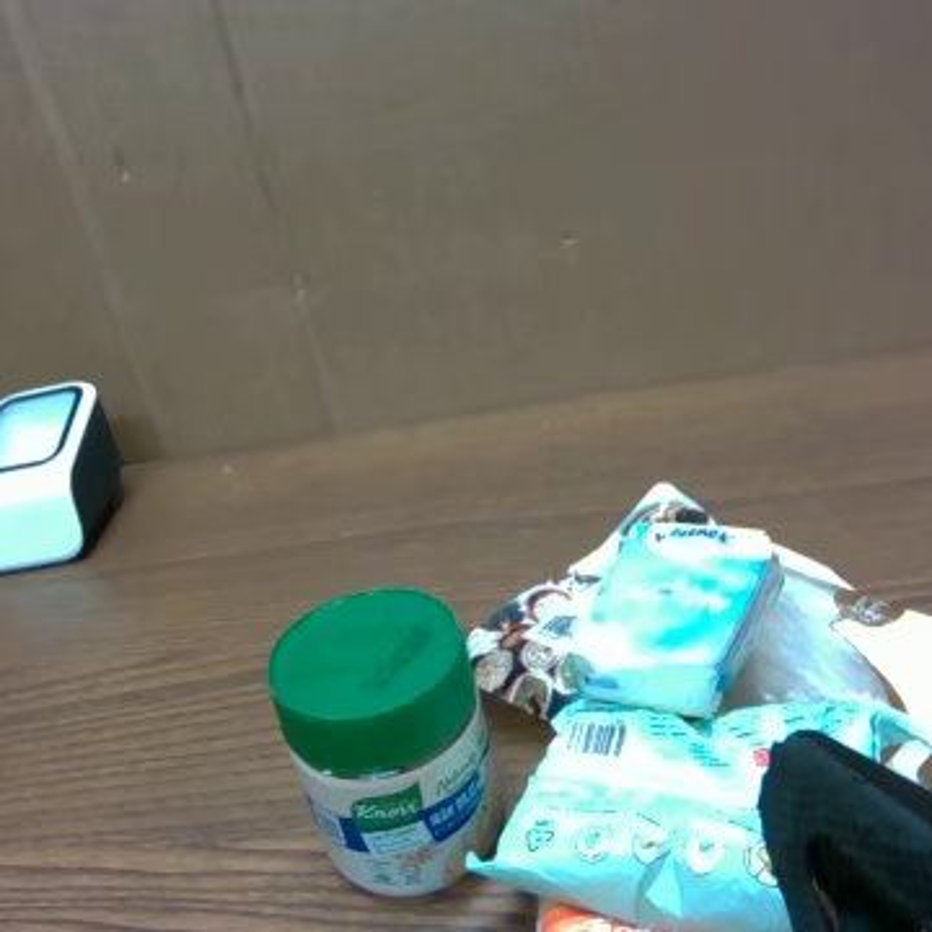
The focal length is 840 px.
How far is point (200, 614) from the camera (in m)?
0.472
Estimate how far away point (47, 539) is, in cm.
55.5
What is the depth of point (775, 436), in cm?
49.8
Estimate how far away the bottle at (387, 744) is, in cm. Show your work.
Actual size ≈ 6.2 cm
Opposite edges: (296, 768), (484, 719)
Size in pixels = √((484 - 296)² + (768 - 719)²) = 194 px
Distance = focal length · actual size / size in pixels = 840 · 6.2 / 194 = 26.8 cm
